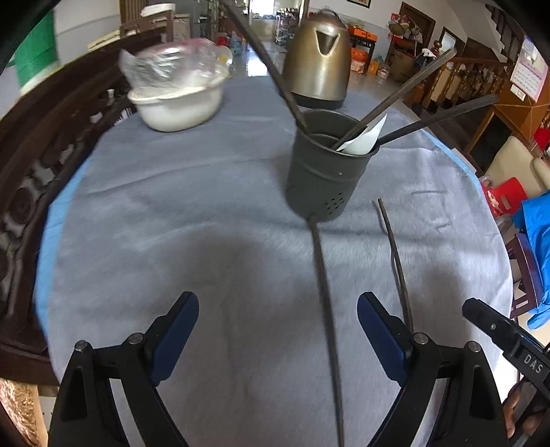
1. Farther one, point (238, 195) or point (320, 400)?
Point (238, 195).
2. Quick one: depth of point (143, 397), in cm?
About 3.9 cm.
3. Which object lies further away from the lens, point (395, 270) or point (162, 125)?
Point (162, 125).
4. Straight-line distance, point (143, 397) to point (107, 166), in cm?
About 32.9 cm.
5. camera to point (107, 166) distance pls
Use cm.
About 24.5 cm.
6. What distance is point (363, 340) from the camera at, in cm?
About 15.6 cm.
